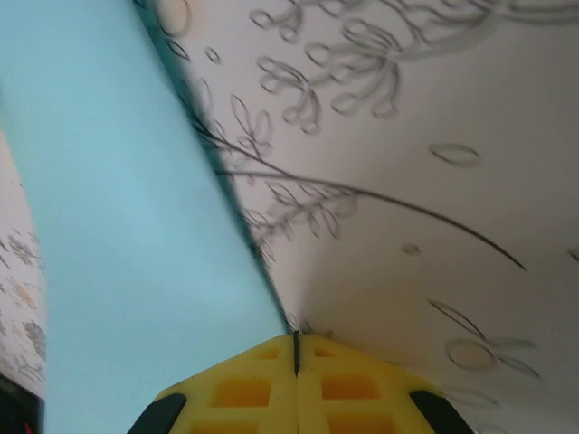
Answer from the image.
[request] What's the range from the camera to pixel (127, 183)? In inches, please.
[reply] 3.9 in.
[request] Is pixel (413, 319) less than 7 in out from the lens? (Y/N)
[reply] Y.
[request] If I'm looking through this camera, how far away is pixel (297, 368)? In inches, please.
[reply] 2.8 in.
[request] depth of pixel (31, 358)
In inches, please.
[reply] 11.0 in.
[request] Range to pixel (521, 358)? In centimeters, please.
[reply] 6.5 cm.
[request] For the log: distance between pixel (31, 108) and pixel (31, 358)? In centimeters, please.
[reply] 25.9 cm.
